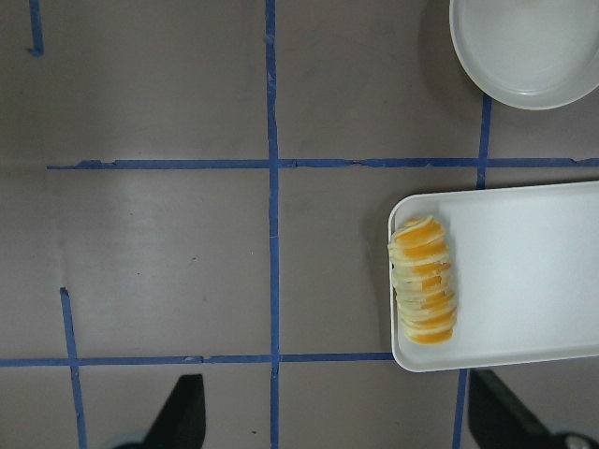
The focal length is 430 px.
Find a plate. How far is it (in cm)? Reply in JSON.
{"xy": [522, 243], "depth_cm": 50.9}
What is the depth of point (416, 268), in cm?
46.2
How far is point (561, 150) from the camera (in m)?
0.490
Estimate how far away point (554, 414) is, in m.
0.563
